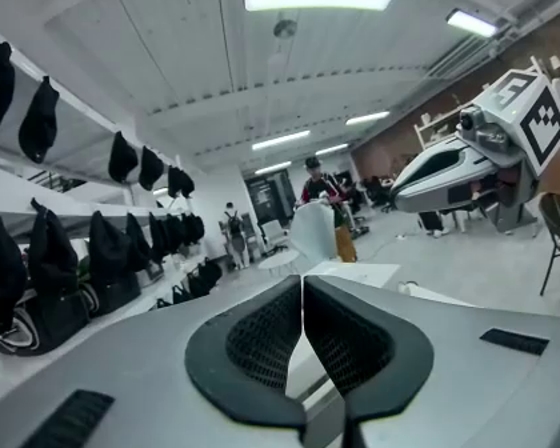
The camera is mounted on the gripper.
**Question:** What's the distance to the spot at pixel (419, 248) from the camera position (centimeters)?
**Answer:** 264.5 centimeters

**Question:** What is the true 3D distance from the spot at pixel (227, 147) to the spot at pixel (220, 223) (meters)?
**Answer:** 1.936 meters

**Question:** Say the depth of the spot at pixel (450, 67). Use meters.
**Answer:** 2.366 meters

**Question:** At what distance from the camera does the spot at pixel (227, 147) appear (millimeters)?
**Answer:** 4562 millimeters

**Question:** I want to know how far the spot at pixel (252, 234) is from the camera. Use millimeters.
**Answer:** 5209 millimeters

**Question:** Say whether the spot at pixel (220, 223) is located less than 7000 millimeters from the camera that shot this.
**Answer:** yes

